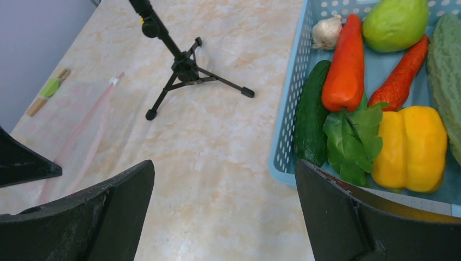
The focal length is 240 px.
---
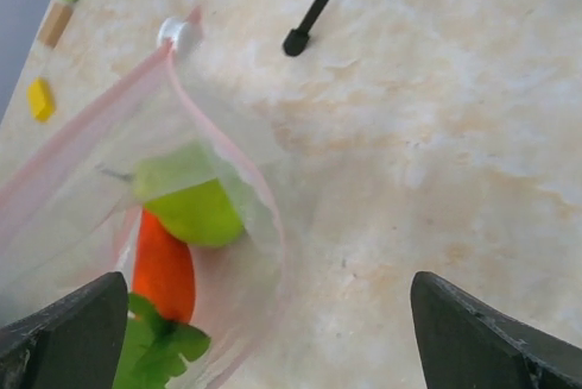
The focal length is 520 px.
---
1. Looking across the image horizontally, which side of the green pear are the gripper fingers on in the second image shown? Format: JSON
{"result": "right"}
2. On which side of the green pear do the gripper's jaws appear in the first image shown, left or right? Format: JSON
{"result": "left"}
